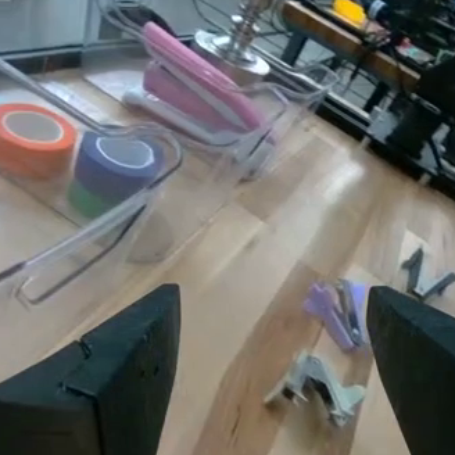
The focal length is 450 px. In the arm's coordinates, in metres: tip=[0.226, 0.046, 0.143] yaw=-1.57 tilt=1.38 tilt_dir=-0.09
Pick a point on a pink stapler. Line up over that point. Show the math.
Pink stapler: at (197, 85)
Where the gripper would land: below the image
Gap right in the image ≈ -0.029 m
Gap up in the image ≈ 0.378 m
Image right, in the arm's axes = (cos(yaw), sin(yaw)) = (cos(-1.57), sin(-1.57)) = (0.001, -1.000)
Image up, in the arm's axes = (-sin(yaw), cos(yaw)) = (1.000, 0.001)
Move = gap right · image right + gap up · image up = -0.029 · (0.001, -1.000) + 0.378 · (1.000, 0.001) = (0.378, 0.029) m
Goal = tip + move = (0.226, 0.046) + (0.378, 0.029) = (0.604, 0.075) m
Length of the move = √(0.378² + 0.029²) = 0.379 m
Lined up already (within 0.02 m)? 0.379 ≥ 0.02, so no
